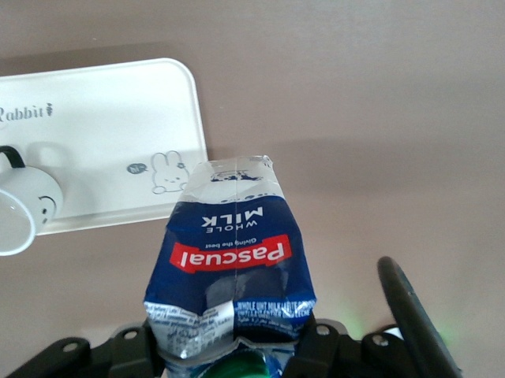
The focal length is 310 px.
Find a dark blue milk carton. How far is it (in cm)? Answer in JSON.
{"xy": [230, 279], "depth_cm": 12.5}
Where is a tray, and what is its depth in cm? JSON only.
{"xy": [114, 130], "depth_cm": 41.5}
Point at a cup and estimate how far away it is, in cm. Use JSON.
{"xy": [30, 193], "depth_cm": 37.5}
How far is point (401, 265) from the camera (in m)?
0.55
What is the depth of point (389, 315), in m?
0.60
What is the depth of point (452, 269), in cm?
56.8
